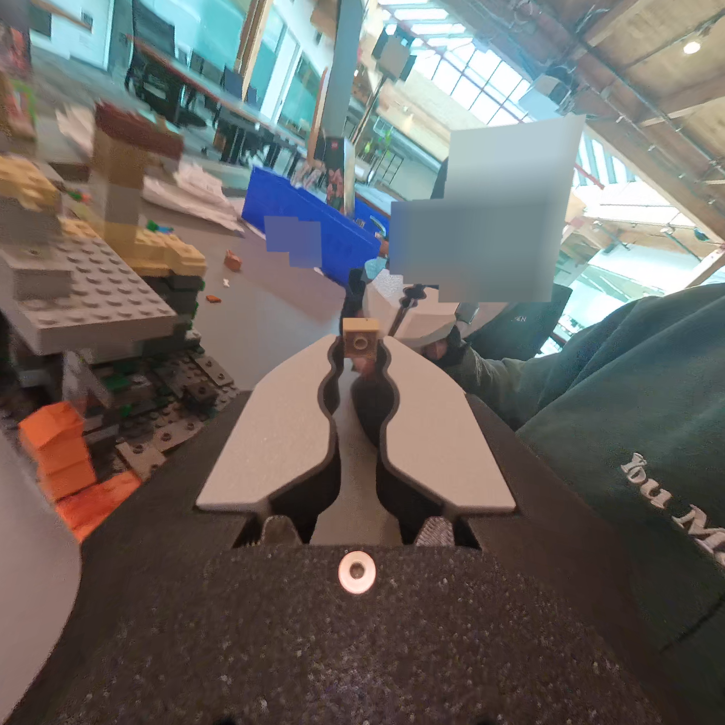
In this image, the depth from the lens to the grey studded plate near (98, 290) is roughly 12.9 cm.
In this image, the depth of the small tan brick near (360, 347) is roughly 13.7 cm.
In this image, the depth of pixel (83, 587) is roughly 5.0 cm.
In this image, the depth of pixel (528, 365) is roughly 40.6 cm.
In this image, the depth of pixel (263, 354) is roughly 31.7 cm.
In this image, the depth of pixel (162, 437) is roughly 19.2 cm.
